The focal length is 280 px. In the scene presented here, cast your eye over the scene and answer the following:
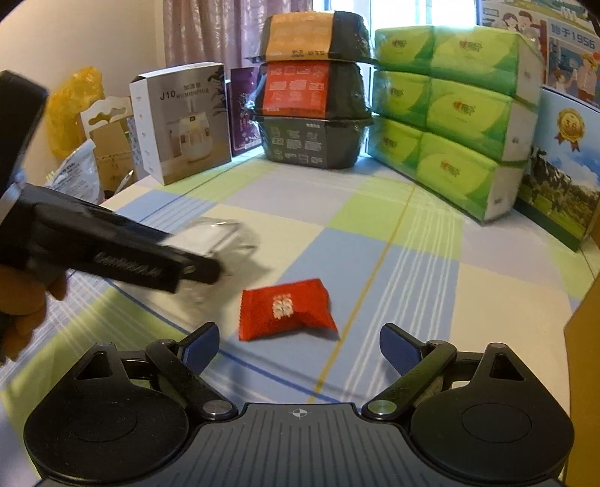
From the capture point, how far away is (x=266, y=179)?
40.4 centimetres

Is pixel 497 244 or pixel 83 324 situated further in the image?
pixel 497 244

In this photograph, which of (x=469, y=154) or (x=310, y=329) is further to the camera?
(x=469, y=154)

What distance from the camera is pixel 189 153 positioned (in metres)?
0.41

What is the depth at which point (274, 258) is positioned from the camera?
0.849 ft

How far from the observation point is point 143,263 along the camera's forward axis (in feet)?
0.38

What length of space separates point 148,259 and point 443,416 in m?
0.13

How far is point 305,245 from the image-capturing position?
0.897 feet

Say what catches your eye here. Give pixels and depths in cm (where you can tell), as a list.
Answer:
- red snack packet (287, 308): 18.4 cm
- milk carton box (562, 187)

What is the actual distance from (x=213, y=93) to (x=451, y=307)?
0.44 m

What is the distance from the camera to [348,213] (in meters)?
0.32

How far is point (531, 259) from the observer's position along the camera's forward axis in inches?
9.64

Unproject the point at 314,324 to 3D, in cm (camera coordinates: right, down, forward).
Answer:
(1.0, 4.3, 18.4)

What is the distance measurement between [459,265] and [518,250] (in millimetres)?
106

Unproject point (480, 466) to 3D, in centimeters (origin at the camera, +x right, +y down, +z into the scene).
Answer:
(3.4, 3.9, 3.3)

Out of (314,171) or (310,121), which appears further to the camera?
(314,171)

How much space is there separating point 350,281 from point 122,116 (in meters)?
1.48

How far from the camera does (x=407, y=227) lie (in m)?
0.30
